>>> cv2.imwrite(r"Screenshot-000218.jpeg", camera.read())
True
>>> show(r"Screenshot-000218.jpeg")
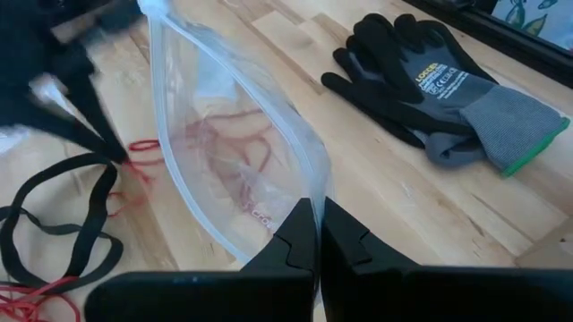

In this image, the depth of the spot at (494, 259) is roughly 22 cm.
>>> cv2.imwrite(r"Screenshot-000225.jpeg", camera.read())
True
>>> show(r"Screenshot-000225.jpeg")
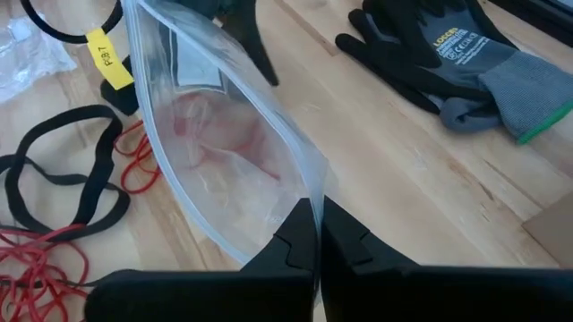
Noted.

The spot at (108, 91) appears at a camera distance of 20 cm.
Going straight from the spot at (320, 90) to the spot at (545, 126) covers 19 cm.
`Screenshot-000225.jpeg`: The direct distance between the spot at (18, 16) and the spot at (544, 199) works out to 65 cm.
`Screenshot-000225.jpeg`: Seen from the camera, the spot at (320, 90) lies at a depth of 29 cm.
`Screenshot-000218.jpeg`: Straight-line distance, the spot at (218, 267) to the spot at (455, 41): 33 cm.
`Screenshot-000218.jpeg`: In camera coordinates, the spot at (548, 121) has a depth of 24 cm.
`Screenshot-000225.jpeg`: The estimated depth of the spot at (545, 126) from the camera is 23 cm.
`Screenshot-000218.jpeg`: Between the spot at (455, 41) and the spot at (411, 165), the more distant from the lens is the spot at (455, 41).
